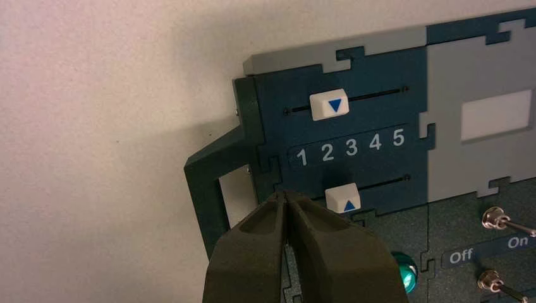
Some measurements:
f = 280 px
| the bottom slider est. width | 2.0 cm |
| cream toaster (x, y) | not in frame |
